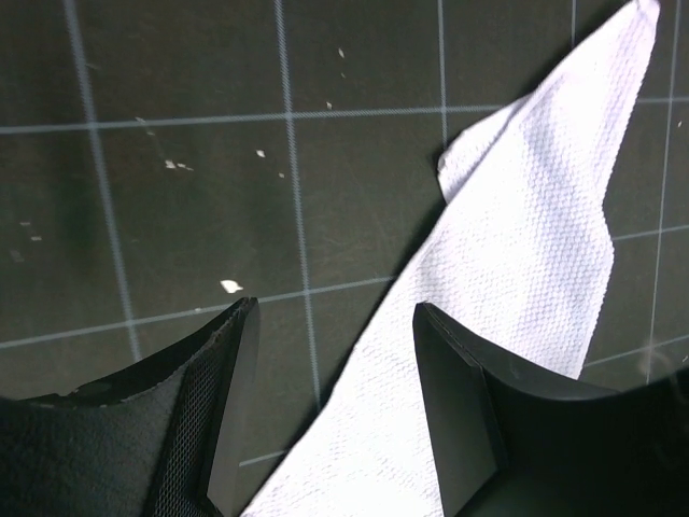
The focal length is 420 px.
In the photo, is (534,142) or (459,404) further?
(534,142)

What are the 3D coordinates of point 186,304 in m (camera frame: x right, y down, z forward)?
(-0.093, 0.025, 0.248)

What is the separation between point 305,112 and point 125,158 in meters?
0.103

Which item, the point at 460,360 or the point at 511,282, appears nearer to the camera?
the point at 460,360

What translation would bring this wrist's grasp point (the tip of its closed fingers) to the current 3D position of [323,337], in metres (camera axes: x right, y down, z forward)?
(-0.011, 0.033, 0.131)

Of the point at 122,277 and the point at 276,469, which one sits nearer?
the point at 122,277

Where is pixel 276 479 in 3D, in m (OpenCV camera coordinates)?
(-0.047, 0.148, 0.285)

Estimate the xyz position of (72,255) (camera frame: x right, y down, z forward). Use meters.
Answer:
(-0.146, -0.003, 0.224)

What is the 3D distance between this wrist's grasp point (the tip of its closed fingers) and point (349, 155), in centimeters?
14.3

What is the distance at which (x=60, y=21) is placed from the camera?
20.5 cm

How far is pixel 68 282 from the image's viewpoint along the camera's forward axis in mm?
226

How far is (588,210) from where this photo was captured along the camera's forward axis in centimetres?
31.5

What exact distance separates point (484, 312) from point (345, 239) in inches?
4.88

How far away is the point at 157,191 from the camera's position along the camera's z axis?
0.763 ft

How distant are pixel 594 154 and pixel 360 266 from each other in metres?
0.197

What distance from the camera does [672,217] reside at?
368 millimetres

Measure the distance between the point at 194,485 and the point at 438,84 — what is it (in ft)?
0.871

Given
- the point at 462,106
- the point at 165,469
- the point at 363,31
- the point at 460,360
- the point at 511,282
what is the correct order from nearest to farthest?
the point at 165,469 < the point at 460,360 < the point at 363,31 < the point at 462,106 < the point at 511,282

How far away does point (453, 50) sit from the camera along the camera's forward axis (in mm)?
275

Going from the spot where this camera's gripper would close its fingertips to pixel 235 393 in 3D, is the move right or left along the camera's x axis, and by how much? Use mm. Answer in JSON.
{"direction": "left", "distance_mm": 27}

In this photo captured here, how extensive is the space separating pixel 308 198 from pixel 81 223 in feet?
0.411

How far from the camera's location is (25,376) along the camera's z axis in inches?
8.93

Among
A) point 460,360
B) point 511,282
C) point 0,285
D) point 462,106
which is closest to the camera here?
point 460,360

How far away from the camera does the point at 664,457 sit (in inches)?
1.59

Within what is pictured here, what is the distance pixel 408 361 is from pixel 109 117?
0.779 ft

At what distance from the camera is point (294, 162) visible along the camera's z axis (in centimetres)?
25.4

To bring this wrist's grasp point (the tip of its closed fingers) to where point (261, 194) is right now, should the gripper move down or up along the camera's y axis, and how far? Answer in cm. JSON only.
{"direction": "up", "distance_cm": 5.8}
